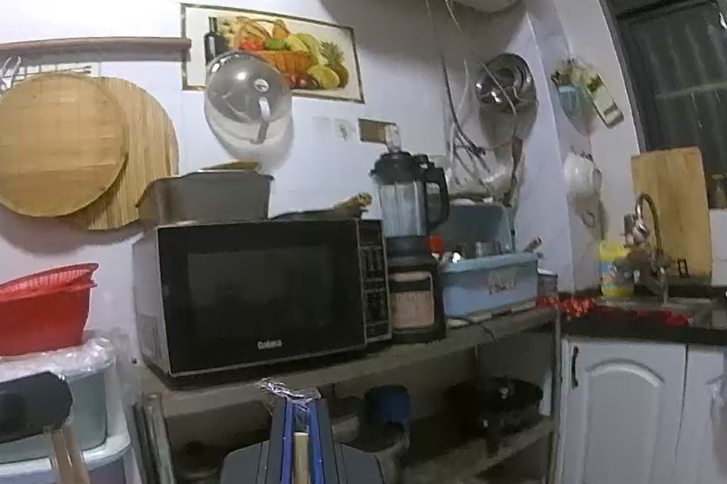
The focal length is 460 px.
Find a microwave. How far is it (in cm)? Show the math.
Position in the image: (227, 297)
Endpoints: (255, 221), (267, 365)
Apparent span = sqrt((267 - 255)^2 + (365 - 221)^2) = 144 px
True span ≈ 25.8 cm
Distance from the camera = focal length * true span / apparent span = 460 * 25.8 / 144 = 82.4 cm
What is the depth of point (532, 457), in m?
1.329
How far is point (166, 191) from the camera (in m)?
0.770
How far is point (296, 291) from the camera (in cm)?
83.9
